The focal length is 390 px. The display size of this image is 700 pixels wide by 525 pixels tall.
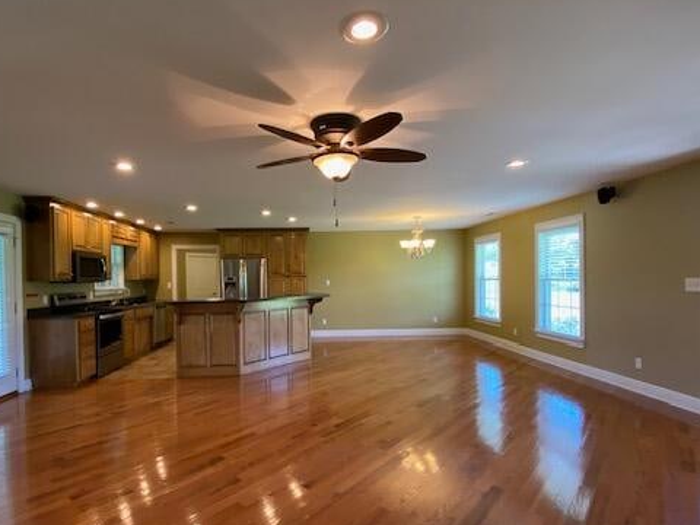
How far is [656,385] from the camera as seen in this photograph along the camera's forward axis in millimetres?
4497

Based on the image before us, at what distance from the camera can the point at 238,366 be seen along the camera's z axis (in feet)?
17.1

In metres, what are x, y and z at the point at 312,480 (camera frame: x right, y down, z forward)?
(-0.26, 1.45, 2.47)

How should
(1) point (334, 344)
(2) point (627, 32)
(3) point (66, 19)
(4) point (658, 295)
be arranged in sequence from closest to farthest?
(3) point (66, 19) < (2) point (627, 32) < (4) point (658, 295) < (1) point (334, 344)

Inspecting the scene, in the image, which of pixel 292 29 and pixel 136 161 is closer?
pixel 292 29

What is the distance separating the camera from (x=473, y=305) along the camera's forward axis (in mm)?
8691

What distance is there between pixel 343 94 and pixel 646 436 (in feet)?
11.9

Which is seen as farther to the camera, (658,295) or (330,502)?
(658,295)

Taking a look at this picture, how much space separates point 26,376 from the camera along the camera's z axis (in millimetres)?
4340

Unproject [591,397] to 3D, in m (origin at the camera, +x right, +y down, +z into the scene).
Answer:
(2.59, 1.49, 4.48)

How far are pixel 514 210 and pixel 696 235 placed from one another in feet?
9.42

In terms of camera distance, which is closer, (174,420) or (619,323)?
(174,420)

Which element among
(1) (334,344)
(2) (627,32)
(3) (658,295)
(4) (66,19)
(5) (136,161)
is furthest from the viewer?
(1) (334,344)

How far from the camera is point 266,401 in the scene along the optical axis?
408cm

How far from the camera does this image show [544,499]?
2382 mm

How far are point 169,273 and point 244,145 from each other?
19.7 ft

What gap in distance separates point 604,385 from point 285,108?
4.90 meters

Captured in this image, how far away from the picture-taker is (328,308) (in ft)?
28.6

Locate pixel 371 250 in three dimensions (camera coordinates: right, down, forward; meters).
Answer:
(0.41, -0.25, 8.91)

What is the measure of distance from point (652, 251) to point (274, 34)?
466 centimetres

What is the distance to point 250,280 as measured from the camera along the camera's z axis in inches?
300

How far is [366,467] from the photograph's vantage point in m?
2.69

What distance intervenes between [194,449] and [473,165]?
3567 mm
